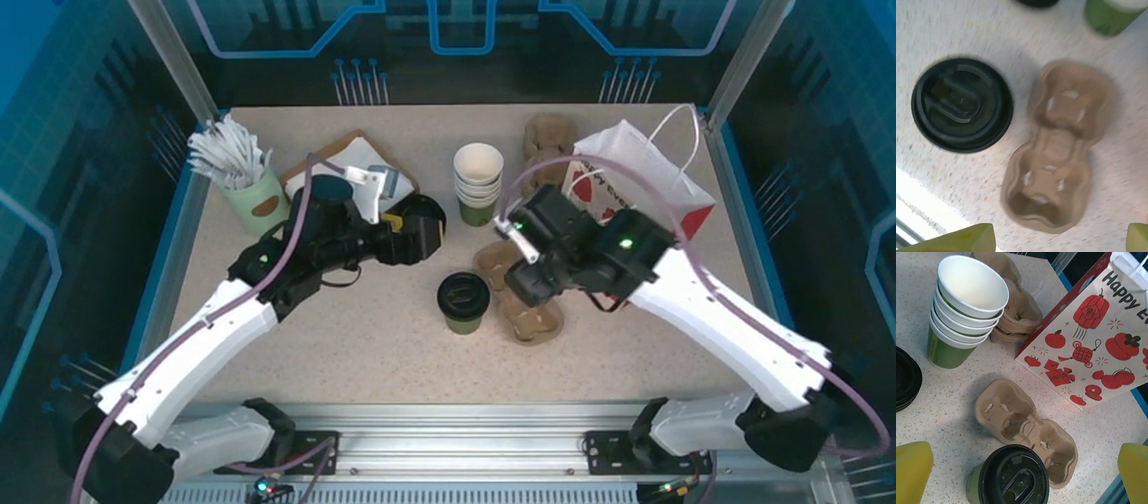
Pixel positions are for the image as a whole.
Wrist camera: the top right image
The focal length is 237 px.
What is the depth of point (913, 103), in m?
0.203
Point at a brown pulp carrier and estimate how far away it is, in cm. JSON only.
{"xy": [1050, 147], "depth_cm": 29.0}
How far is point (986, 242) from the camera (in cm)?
8.4
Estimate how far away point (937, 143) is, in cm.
20.4
